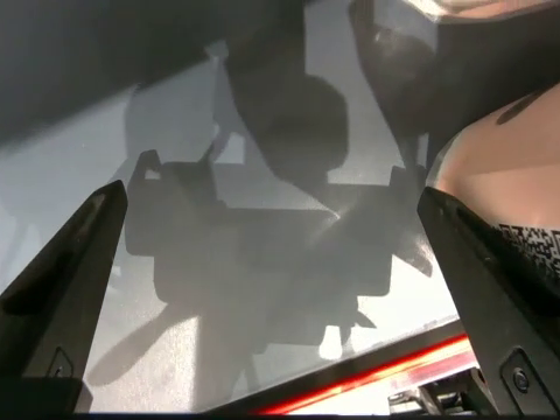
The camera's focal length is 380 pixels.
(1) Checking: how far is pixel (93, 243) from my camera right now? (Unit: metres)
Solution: about 0.098 metres
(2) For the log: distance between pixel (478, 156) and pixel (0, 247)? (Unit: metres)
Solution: about 0.190 metres
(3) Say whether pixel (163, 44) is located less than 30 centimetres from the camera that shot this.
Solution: yes
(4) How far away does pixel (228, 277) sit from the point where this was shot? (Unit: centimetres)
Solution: about 16.1 centimetres
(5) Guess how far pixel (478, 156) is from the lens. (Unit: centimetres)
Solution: about 12.5 centimetres
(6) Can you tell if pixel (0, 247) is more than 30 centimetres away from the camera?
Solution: no
